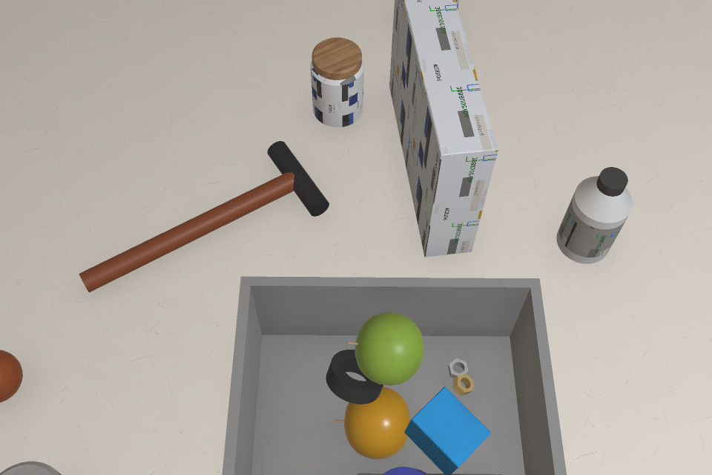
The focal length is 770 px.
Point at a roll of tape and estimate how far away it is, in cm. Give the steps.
Position in the image: (348, 384)
Endpoints: (333, 358), (370, 402)
Size in the image = √((370 − 333)² + (402 − 358)²) = 57 px
True size ≈ 5.6 cm
Depth = focal length × true size / size in the image = 770 × 5.6 / 57 = 75.6 cm
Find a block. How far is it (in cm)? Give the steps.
Position in the image: (446, 431)
Endpoints: (422, 408), (469, 455)
Size in the image = √((469 − 422)² + (455 − 408)²) = 66 px
True size ≈ 5.8 cm
Depth = focal length × true size / size in the image = 770 × 5.8 / 66 = 67.7 cm
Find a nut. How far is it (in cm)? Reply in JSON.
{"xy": [466, 381], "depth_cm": 82.3}
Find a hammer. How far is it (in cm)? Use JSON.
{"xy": [215, 218], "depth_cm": 92.2}
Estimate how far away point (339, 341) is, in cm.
86.1
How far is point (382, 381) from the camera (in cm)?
71.8
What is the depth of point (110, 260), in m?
0.890
